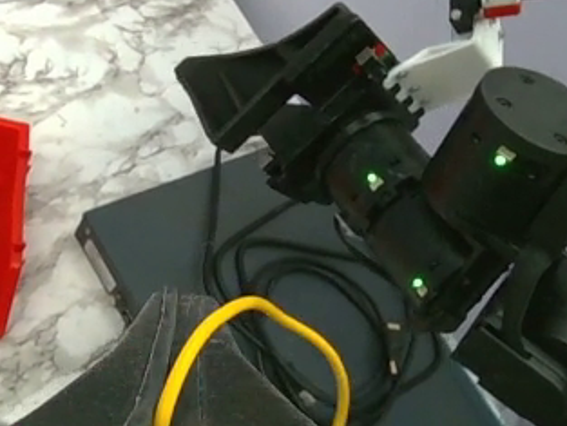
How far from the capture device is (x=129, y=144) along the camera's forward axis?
2.420ft

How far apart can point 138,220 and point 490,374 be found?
38.5 centimetres

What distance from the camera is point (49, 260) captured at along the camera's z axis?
24.80 inches

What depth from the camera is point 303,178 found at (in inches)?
16.36

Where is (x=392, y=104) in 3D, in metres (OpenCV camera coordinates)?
(0.059, -0.060, 0.400)

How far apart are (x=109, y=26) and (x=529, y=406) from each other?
2.100 ft

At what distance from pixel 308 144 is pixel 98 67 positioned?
0.45 metres

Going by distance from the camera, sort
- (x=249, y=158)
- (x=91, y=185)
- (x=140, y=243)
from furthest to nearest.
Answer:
(x=249, y=158) → (x=91, y=185) → (x=140, y=243)

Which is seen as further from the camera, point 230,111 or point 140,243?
point 140,243

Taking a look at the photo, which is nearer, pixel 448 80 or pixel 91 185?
pixel 448 80

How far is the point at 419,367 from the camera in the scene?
28.64 inches

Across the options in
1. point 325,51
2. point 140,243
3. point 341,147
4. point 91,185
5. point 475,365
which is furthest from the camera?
point 91,185

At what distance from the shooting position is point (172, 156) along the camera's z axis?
0.76 meters

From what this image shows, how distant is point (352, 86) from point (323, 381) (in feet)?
1.15

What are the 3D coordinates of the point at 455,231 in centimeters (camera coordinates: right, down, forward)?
(8.2, 0.9, 35.1)

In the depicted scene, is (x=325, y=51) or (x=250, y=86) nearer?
(x=325, y=51)

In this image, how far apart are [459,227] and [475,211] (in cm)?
1.5

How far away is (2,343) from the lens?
572 millimetres

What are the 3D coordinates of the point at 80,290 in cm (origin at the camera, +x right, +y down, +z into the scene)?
(-18.5, 7.1, 63.0)

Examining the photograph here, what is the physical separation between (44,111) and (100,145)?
66 millimetres

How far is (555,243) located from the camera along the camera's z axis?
1.070 ft

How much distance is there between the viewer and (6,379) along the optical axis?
55.9 cm

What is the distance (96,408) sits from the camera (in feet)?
0.27
